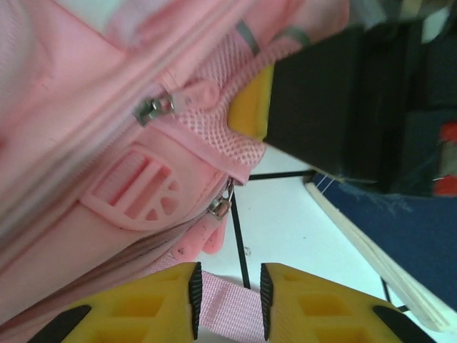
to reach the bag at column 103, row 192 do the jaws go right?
nope

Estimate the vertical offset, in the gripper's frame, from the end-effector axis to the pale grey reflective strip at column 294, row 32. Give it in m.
up 0.073

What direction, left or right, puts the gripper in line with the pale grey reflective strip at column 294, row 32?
right

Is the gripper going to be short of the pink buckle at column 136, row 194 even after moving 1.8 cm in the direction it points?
yep

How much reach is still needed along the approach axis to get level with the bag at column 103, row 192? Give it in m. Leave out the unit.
0.030

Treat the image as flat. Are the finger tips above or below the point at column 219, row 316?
above

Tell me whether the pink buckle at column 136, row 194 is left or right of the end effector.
left

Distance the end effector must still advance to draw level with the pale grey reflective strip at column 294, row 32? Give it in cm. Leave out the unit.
9.3

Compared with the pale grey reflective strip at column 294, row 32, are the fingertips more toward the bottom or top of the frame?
bottom

